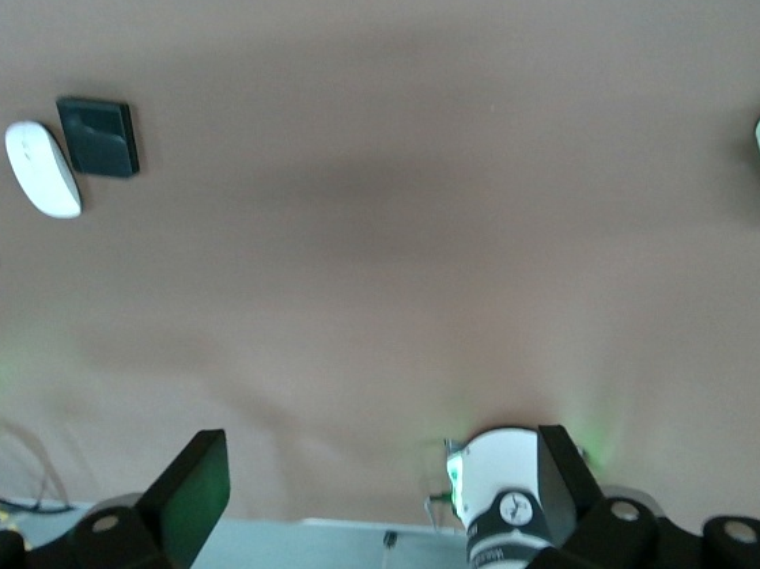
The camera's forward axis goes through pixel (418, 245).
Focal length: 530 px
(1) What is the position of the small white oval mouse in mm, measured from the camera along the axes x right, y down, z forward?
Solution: -426, -79, 594
